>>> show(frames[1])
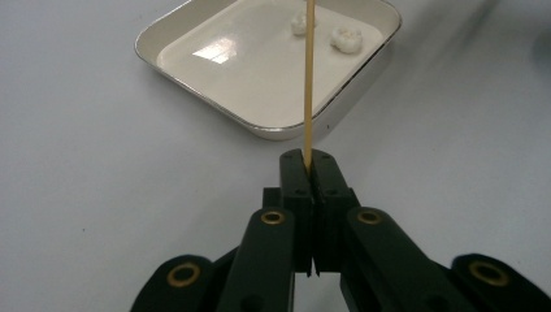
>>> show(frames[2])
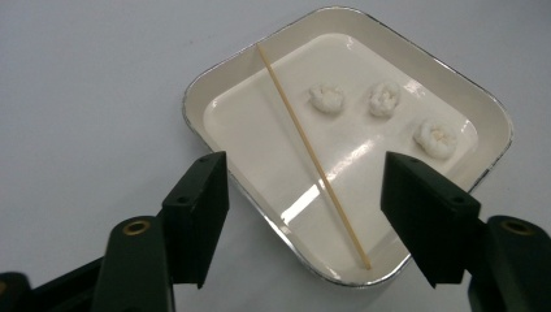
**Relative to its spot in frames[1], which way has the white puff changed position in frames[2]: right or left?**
right

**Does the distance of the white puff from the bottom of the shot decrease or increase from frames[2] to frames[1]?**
increase

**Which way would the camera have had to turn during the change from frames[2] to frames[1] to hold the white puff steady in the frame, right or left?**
left

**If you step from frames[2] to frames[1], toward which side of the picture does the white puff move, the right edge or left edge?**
left edge

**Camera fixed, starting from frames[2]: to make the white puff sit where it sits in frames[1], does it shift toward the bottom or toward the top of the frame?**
toward the top

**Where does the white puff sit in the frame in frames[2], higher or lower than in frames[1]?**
lower

